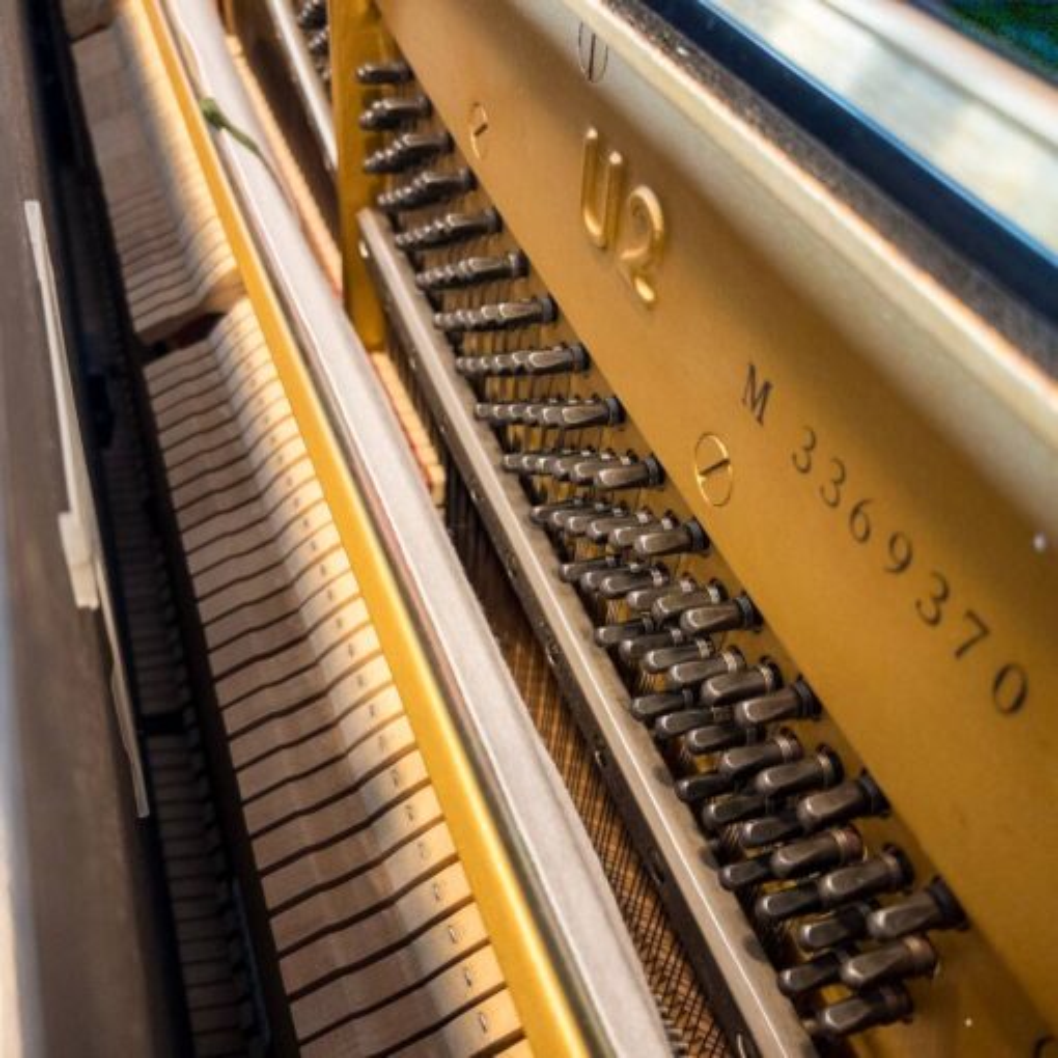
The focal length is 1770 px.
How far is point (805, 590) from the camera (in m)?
0.444
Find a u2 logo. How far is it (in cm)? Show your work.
Pixel: (621, 216)
Endpoints: (588, 131), (656, 301)
Size in the image = √((656 - 588)² + (301 - 131)²) = 183 px
True size ≈ 5.3 cm
Depth = focal length · true size / size in the image = 1770 · 5.3 / 183 = 51.3 cm
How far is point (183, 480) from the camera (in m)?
0.789
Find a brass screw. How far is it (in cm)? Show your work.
Pixel: (714, 469)
Endpoints: (708, 434), (718, 505)
Size in the image = √((718 - 708)² + (505 - 434)²) = 72 px
True size ≈ 1.9 cm
Depth = focal length · true size / size in the image = 1770 · 1.9 / 72 = 46.7 cm
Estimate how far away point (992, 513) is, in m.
0.377
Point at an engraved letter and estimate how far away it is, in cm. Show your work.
Pixel: (600, 189)
Endpoints: (596, 129), (602, 247)
Size in the image = √((602 - 596)² + (247 - 129)²) = 118 px
True size ≈ 3.5 cm
Depth = focal length · true size / size in the image = 1770 · 3.5 / 118 = 52.5 cm
